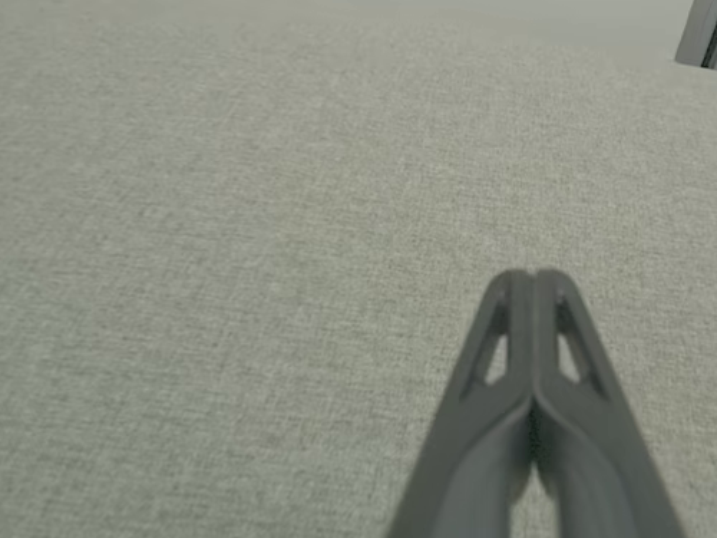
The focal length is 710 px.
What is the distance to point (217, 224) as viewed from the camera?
0.867 ft

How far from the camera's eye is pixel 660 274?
23.8 centimetres

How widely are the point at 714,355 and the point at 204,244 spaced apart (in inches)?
6.87

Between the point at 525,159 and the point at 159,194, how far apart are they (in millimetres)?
142

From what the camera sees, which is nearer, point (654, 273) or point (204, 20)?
point (654, 273)

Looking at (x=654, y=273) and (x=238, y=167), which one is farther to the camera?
(x=238, y=167)

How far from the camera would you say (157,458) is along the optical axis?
0.650 feet

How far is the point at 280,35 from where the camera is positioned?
1.304 ft

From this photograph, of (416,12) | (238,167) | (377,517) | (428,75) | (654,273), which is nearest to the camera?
(377,517)

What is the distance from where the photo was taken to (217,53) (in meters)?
0.373

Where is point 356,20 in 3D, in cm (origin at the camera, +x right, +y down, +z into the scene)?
(0.0, -14.8, 42.7)

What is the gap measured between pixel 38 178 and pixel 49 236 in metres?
0.036

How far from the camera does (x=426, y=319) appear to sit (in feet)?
0.745

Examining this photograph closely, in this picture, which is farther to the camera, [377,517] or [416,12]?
[416,12]

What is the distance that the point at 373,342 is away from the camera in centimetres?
22.1

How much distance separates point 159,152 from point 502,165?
13.4 centimetres

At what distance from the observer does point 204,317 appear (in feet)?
0.762

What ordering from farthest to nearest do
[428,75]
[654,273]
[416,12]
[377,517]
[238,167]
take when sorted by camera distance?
[416,12] → [428,75] → [238,167] → [654,273] → [377,517]

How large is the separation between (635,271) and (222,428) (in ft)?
0.469

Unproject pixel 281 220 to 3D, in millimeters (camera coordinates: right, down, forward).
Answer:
(-25, -18, 266)

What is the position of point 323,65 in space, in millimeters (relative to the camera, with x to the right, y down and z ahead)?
(-16, -103, 366)

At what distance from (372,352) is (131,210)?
0.107 meters

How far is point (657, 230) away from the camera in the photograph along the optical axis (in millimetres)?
256
